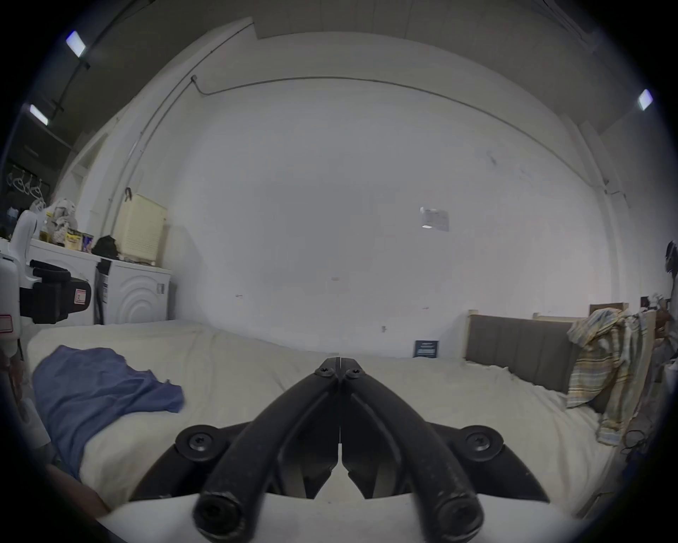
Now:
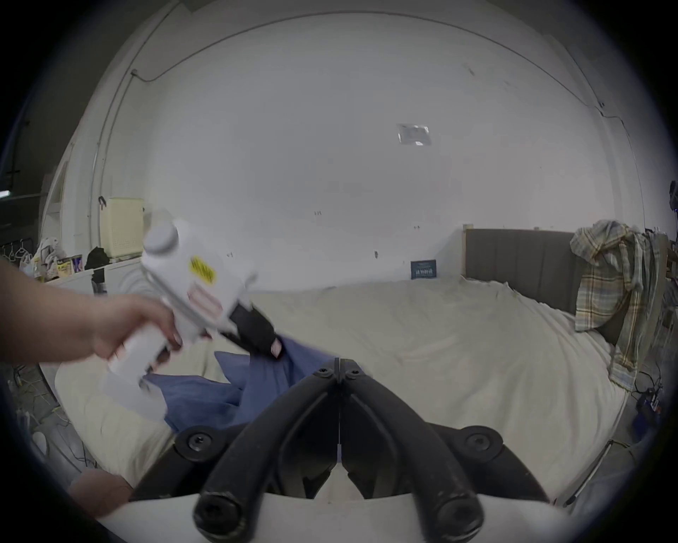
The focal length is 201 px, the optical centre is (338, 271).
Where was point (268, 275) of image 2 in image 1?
[273, 328]
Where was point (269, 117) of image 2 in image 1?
[308, 174]
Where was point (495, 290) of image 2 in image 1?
[494, 373]
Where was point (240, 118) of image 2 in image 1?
[281, 167]
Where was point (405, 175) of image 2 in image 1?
[423, 257]
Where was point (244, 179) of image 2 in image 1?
[272, 228]
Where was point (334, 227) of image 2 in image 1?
[349, 296]
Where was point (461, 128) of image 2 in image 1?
[478, 217]
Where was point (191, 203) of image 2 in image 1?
[214, 234]
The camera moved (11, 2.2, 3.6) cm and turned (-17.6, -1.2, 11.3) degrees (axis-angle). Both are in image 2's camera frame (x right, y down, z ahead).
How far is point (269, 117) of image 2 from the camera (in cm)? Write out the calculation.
Match in image 1: (308, 174)
Lens distortion: too large to triangulate
Depth by eye ≈ 106.4 cm
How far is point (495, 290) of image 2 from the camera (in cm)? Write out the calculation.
Match in image 1: (494, 373)
Lens distortion: too large to triangulate
Depth by eye ≈ 69.6 cm
